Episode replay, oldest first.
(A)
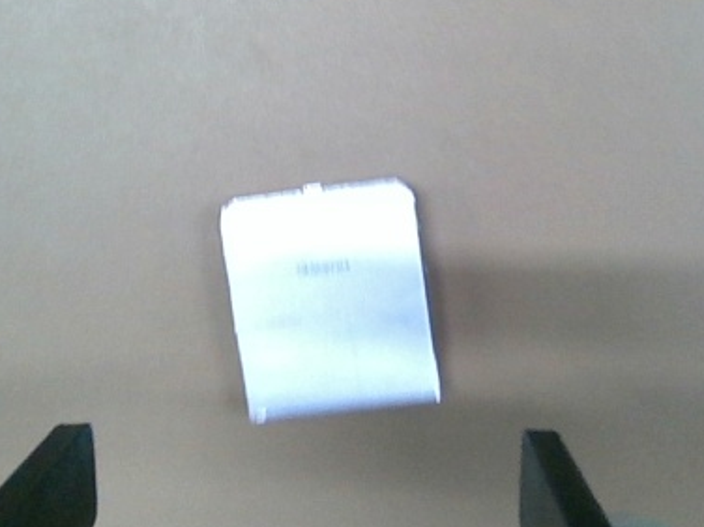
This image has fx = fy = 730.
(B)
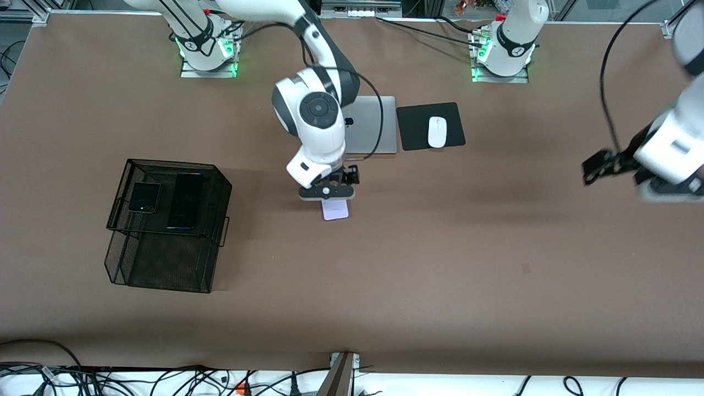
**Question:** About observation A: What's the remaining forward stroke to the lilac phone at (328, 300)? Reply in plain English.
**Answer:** Along the gripper's pointing direction, the lilac phone at (328, 300) lies ahead of the fingertips by 11.1 centimeters.

